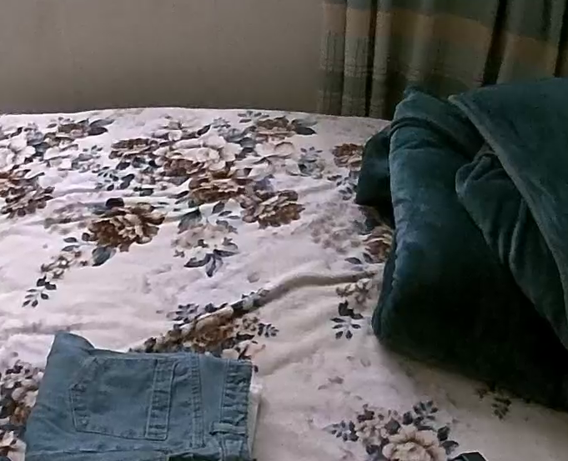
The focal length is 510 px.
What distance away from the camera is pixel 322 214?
110.6cm

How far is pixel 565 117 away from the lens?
2.820 feet

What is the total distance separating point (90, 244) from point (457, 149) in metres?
0.76

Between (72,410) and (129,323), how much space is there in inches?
9.64

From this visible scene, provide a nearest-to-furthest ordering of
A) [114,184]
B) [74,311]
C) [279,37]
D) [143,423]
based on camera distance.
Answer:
1. [143,423]
2. [74,311]
3. [114,184]
4. [279,37]

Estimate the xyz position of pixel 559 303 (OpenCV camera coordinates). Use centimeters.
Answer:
(41.2, 9.4, 67.8)

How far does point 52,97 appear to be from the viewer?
1687 millimetres

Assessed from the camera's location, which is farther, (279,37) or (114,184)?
(279,37)

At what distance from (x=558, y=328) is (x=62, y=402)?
723 millimetres

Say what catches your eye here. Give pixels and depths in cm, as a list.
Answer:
- folded dark green blanket (565, 242): 68.7 cm

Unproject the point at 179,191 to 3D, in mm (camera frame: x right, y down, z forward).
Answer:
(-236, -92, 1155)

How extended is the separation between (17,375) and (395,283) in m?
0.63

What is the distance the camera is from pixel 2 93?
1666 mm

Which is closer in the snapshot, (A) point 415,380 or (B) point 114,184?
(A) point 415,380

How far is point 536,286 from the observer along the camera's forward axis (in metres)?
0.71

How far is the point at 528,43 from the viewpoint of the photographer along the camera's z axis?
1442mm

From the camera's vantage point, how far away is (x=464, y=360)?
0.77 meters

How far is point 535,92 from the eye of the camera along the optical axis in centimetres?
94.3
